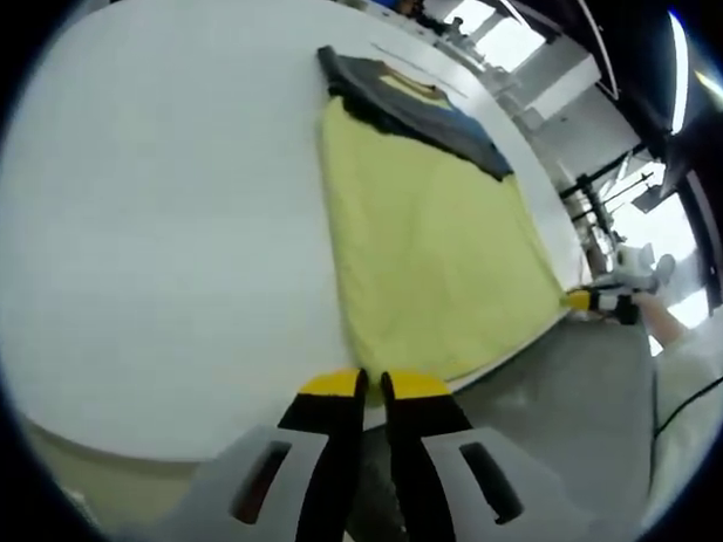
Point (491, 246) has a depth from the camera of 0.230 metres.
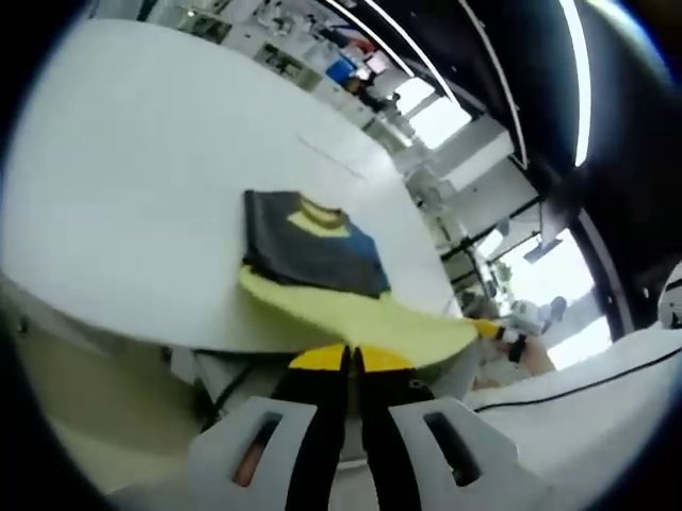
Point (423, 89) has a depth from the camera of 6.360 metres.
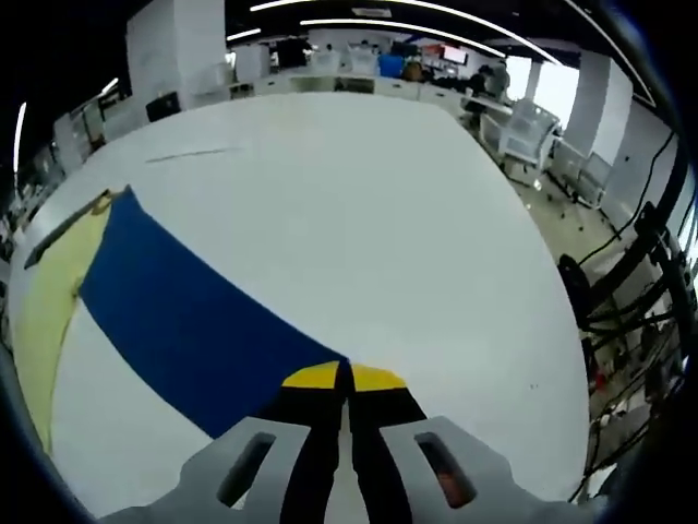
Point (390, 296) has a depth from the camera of 0.159 metres.
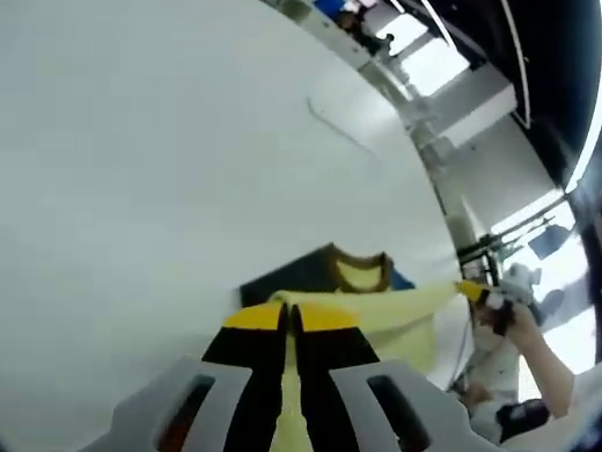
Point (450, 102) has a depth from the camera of 3.409 metres.
